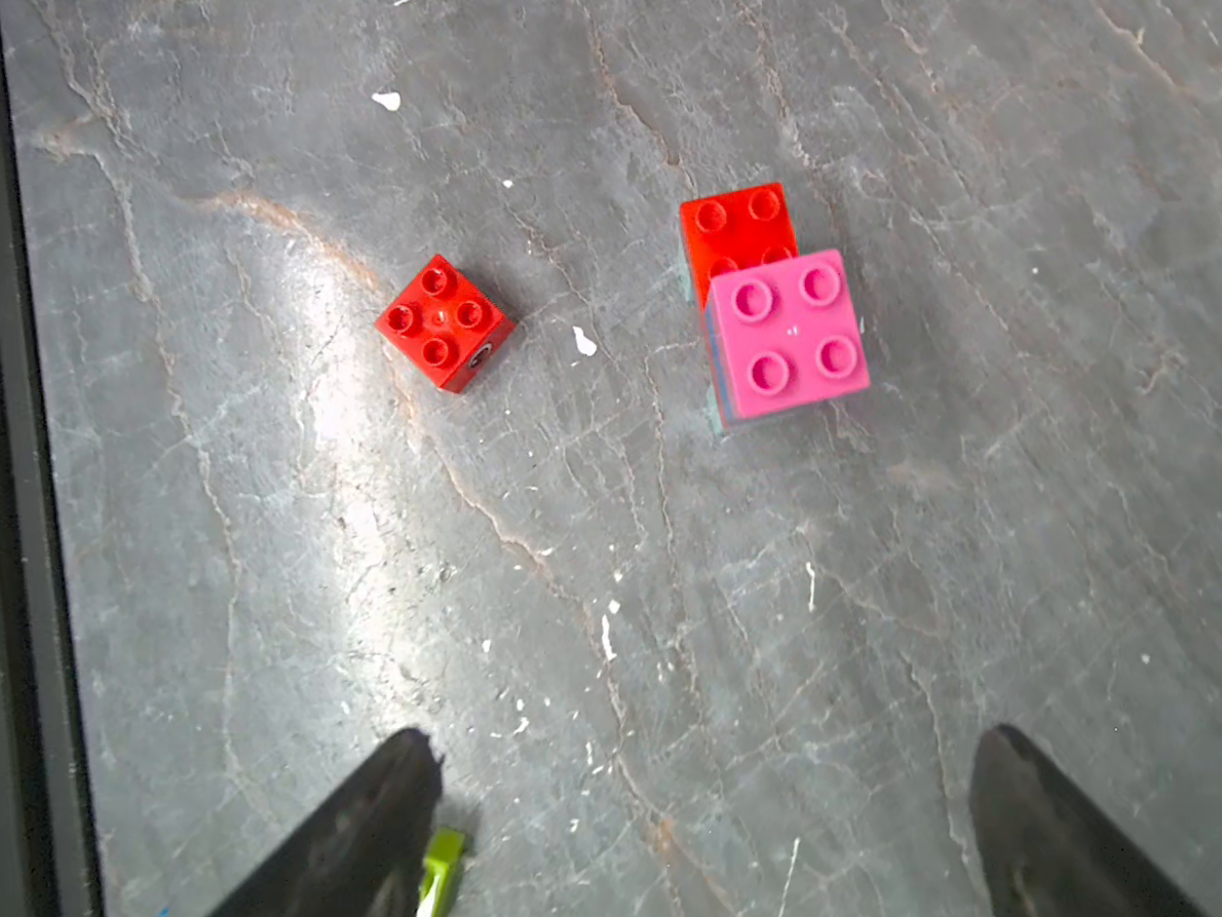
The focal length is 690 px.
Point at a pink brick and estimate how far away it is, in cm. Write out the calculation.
Location: (778, 309)
Opposite edges: (715, 351), (857, 318)
Span in the image = √((857 - 715)² + (351 - 318)²) = 146 px
Actual span ≈ 3.4 cm
Depth = focal length × actual span / span in the image = 690 × 3.4 / 146 = 16.1 cm
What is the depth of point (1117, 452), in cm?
25.9
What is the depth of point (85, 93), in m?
0.260
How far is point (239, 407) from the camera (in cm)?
24.6
